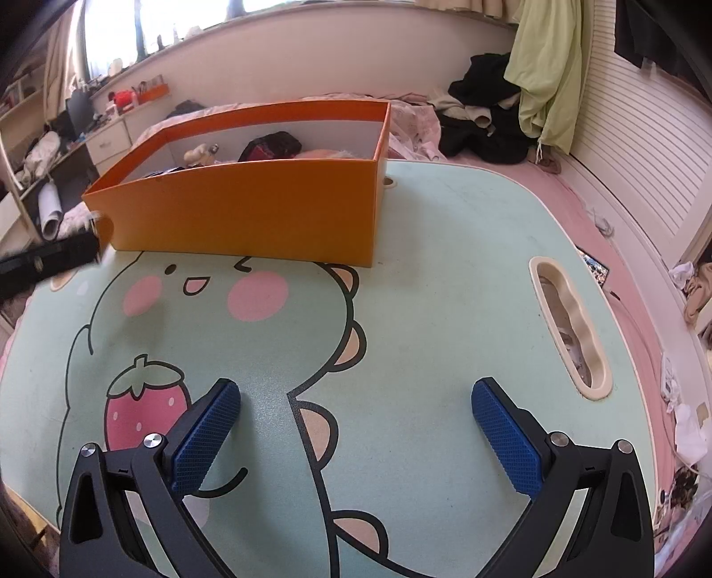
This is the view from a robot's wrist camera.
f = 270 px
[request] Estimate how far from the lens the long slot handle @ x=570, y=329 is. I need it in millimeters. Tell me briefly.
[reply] I'd estimate 145 millimeters.
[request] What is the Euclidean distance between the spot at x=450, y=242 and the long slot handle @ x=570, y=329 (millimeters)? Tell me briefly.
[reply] ~109 millimeters
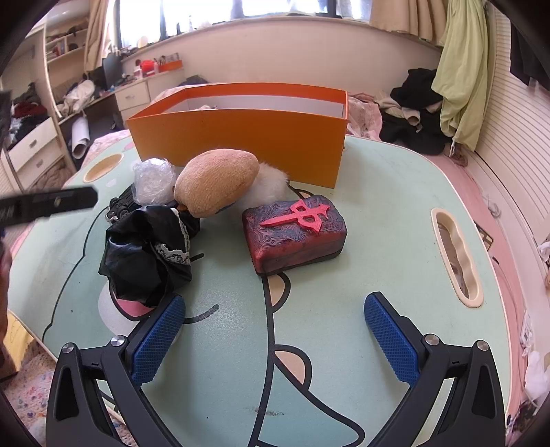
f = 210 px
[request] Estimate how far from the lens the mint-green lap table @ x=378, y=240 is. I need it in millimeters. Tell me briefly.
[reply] I'd estimate 150 millimeters.
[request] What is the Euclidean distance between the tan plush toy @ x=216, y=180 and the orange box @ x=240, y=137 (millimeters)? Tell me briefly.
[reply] ~74 millimeters
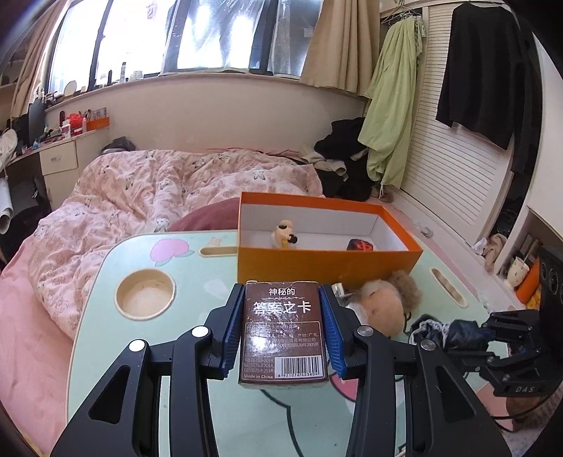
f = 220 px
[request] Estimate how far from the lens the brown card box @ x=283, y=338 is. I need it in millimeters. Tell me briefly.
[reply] I'd estimate 94 millimeters.
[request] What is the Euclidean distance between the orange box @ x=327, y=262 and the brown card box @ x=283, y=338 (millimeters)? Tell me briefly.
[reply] ~144 millimeters
